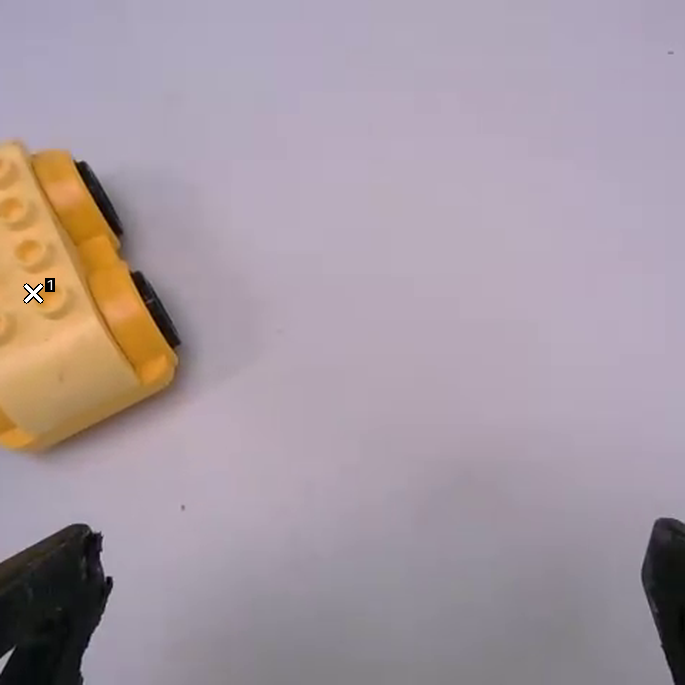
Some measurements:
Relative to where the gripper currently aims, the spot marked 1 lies 89 millimeters left and 22 millimeters up.
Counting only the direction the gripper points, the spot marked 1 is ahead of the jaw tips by 67 millimeters.
